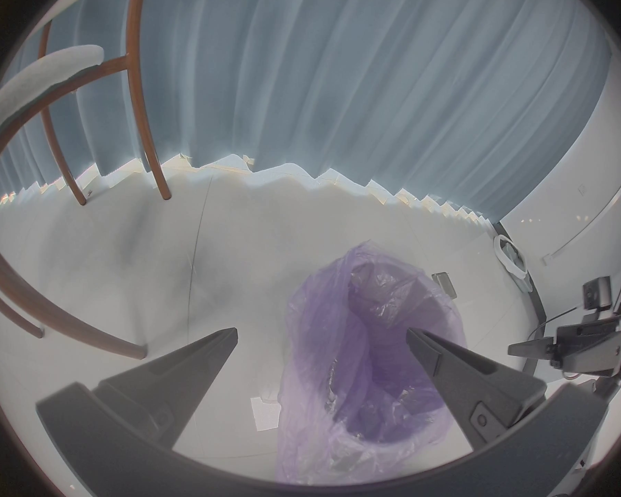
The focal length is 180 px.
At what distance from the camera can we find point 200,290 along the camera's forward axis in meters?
0.361

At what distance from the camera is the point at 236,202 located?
0.524m

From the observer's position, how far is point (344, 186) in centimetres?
73.9

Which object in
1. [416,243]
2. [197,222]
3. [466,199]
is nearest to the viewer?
[197,222]

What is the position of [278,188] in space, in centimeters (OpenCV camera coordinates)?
(-11.3, -21.3, 61.3)

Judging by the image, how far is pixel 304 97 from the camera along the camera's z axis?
1.443 feet

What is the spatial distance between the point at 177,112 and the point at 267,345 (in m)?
0.687

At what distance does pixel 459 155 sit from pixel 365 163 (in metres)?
0.480

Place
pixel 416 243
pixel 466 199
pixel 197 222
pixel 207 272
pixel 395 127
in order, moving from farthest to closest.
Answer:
pixel 466 199 > pixel 416 243 > pixel 395 127 > pixel 197 222 > pixel 207 272

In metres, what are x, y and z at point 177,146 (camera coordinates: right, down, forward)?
(-0.454, -0.340, 0.475)

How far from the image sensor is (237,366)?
0.305 metres

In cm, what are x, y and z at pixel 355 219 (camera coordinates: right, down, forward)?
(16.4, -10.7, 64.2)

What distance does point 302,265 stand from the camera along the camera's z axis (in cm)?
47.5

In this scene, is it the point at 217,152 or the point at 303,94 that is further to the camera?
the point at 217,152

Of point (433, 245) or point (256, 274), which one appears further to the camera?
point (433, 245)

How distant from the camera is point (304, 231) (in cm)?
54.0

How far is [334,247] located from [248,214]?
27.6cm

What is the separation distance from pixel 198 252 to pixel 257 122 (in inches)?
15.07

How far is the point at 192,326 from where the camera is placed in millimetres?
317

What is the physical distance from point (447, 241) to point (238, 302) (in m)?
0.978

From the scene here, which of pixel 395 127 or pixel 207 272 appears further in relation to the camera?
pixel 395 127

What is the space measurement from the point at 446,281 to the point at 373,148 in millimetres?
606

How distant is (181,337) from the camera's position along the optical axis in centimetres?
29.7
